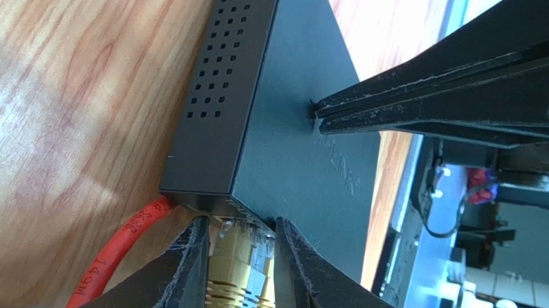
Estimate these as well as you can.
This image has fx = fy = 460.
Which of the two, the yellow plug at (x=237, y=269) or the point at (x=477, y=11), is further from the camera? The point at (x=477, y=11) is more distant.
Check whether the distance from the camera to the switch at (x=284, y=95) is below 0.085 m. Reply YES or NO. NO
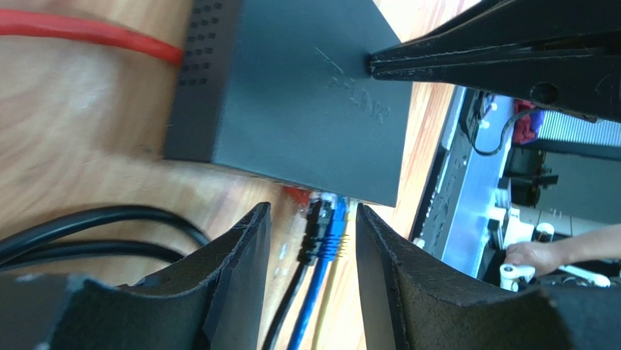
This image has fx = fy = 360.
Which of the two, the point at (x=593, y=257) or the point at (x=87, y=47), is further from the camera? The point at (x=593, y=257) is more distant.
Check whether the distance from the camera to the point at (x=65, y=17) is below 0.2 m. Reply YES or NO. YES
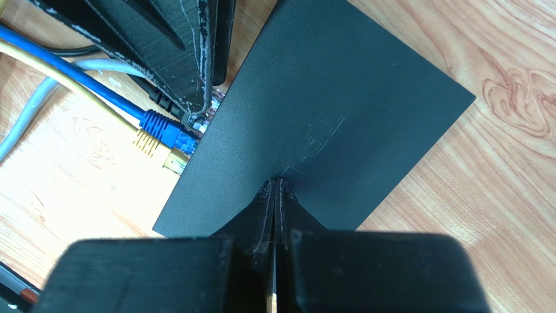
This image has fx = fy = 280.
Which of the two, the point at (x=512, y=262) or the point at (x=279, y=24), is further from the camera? The point at (x=512, y=262) is more distant.
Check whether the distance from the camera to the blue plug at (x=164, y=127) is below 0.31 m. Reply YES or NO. YES
